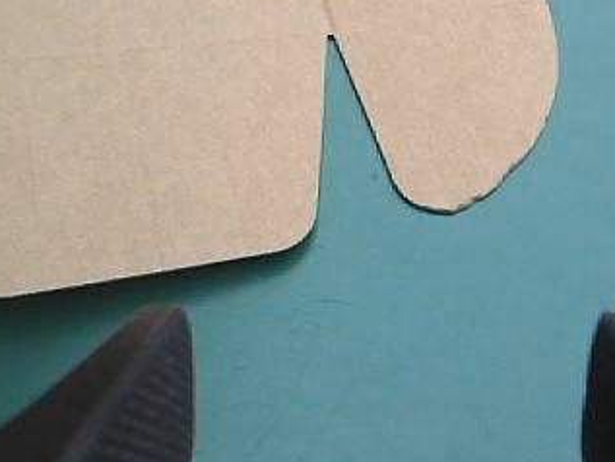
Input: How far into the scene is the surface at x=94, y=131, counting from the camera? (Unit: m)
Output: 0.365 m.
Input: Less than 0.7 m between the lens and the surface at x=435, y=96? Yes or no?
Output: Yes.
Input: Estimate how far the surface at x=94, y=131 lies from the surface at x=435, y=96 in the physical scene. (Unit: m)
Output: 0.136 m.
Input: Distance of the surface at x=398, y=4 from the lens? (Unit: m)
Output: 0.413 m.
Input: Ranking the surface at x=206, y=424 and the surface at x=553, y=152 by distance from the camera, which comes out farther?
Output: The surface at x=553, y=152.
Input: Estimate the camera's range to the surface at x=542, y=208. (Unit: m)
Output: 0.369 m.
Input: For the log: distance between the surface at x=542, y=208 and the surface at x=581, y=10? (Unit: m)
Output: 0.105 m.
